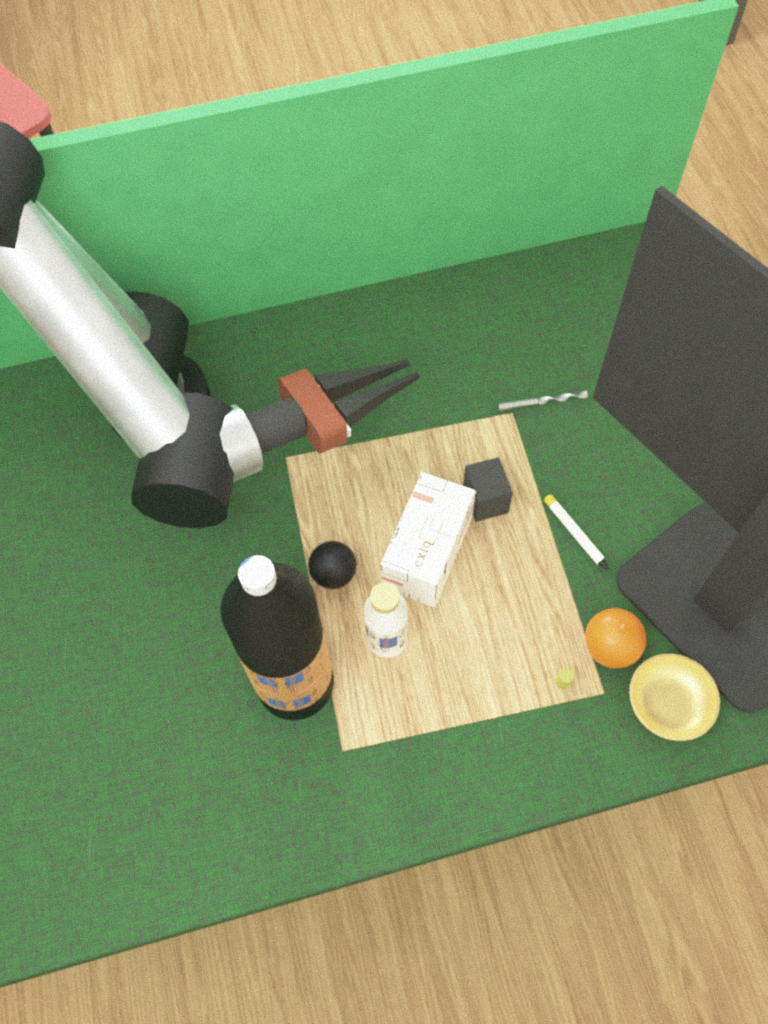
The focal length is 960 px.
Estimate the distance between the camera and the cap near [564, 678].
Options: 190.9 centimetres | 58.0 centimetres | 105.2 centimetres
105.2 centimetres
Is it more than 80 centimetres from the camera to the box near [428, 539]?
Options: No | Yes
Yes
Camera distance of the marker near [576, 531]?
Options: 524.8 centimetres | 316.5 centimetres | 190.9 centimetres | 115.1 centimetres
115.1 centimetres
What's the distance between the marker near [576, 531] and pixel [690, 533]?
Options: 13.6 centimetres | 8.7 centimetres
13.6 centimetres
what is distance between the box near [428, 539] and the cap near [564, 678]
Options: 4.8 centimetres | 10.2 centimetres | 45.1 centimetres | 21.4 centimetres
21.4 centimetres
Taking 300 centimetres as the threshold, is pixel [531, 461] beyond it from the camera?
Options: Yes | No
No
